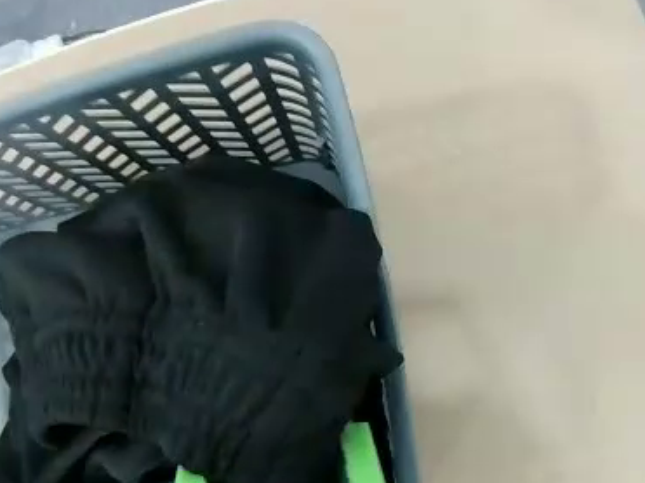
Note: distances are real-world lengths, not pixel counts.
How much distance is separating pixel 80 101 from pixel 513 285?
8.45 inches

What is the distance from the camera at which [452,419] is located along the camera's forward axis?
0.968 ft

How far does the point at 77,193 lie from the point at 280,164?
0.106 metres

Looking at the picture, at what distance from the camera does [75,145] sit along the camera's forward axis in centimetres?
25.0

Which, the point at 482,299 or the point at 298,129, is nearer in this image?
the point at 298,129

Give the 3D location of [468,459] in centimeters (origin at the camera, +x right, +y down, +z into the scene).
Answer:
(7.3, 10.6, 29.1)

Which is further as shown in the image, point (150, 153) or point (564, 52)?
point (564, 52)

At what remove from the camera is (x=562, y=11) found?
31.9 centimetres

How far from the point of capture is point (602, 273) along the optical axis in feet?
0.971

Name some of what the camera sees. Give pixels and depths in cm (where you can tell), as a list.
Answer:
- black garment (190, 327)
- table (520, 205): 30.7 cm

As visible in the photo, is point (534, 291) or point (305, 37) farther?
point (534, 291)

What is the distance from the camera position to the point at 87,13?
4.544 feet

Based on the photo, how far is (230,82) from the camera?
225 millimetres

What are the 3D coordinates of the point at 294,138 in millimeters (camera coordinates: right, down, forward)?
(-13, -48, 287)

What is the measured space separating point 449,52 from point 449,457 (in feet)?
0.687

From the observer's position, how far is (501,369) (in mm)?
296

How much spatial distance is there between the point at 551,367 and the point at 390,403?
5.63 inches

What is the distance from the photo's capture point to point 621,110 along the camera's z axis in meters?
0.307
